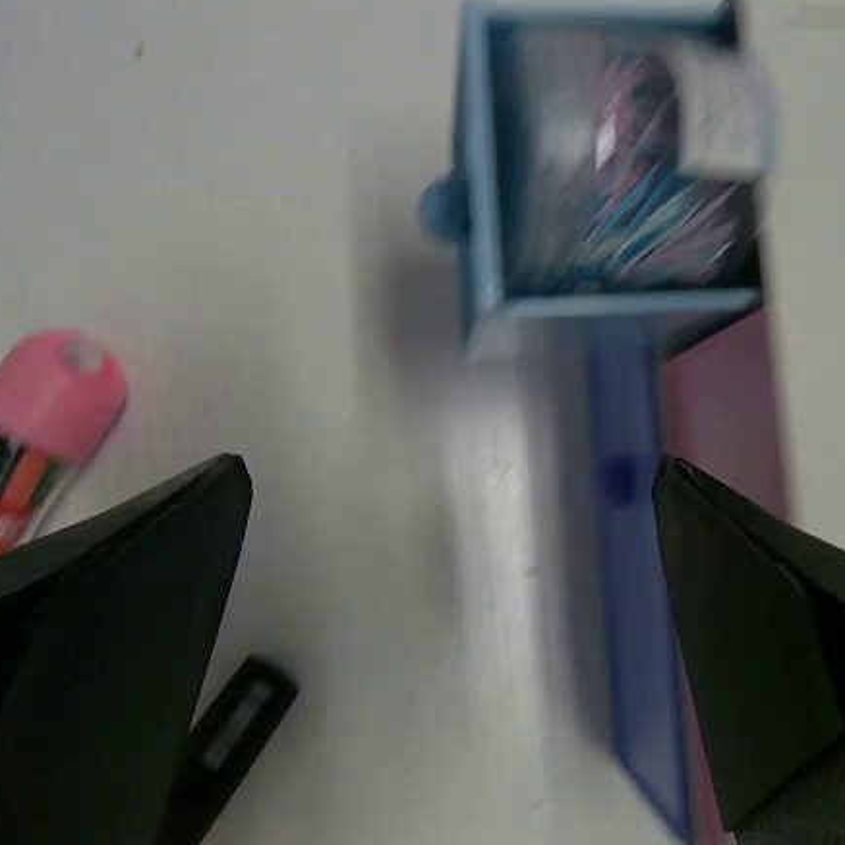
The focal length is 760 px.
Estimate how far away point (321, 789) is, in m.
0.291
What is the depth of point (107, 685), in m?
0.095
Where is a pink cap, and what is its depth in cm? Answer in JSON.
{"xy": [53, 395], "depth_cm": 26.6}
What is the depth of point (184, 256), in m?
0.315
